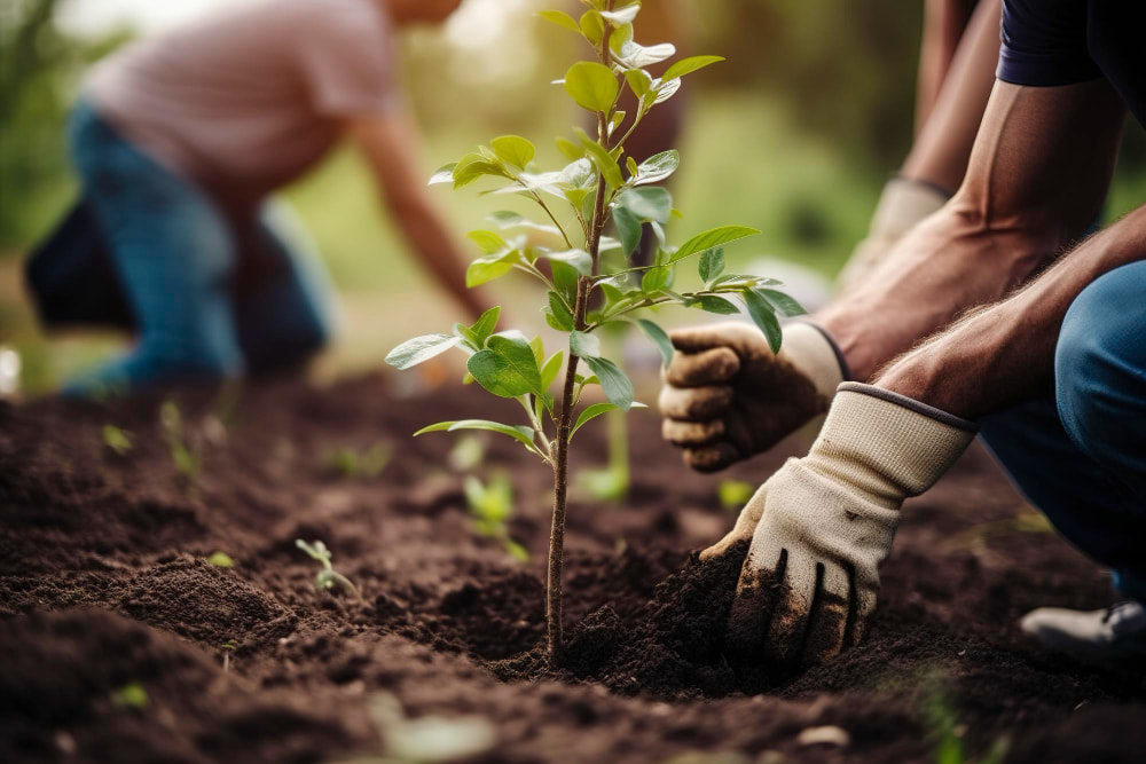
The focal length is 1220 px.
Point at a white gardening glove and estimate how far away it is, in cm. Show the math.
Pixel: (833, 525)
Edges: (753, 653), (911, 401)
Apparent size = sqrt((911 - 753)^2 + (653 - 401)^2) = 297 px
Physical size ≈ 20.4 cm
Depth = focal length * physical size / apparent size = 1220 * 20.4 / 297 = 83.8 cm
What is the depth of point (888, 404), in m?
0.833
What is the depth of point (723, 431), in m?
1.015
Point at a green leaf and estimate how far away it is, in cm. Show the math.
Pixel: (712, 239)
Edges: (673, 253), (754, 228)
Apparent size = sqrt((754 - 673)^2 + (253 - 228)^2) = 85 px
Physical size ≈ 5.5 cm
Depth = focal length * physical size / apparent size = 1220 * 5.5 / 85 = 78.9 cm
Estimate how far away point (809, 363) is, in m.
1.002
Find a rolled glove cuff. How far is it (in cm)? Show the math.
Pixel: (887, 442)
Edges: (818, 438), (965, 447)
Apparent size = sqrt((965 - 818)^2 + (447 - 438)^2) = 147 px
Physical size ≈ 10.1 cm
Depth = focal length * physical size / apparent size = 1220 * 10.1 / 147 = 83.8 cm
